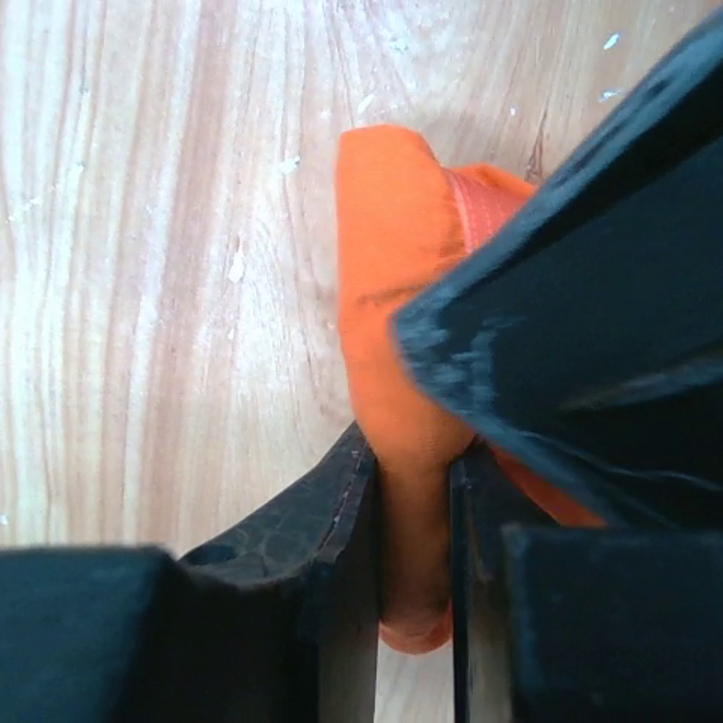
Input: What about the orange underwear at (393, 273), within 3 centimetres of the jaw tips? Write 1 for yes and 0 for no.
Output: 0
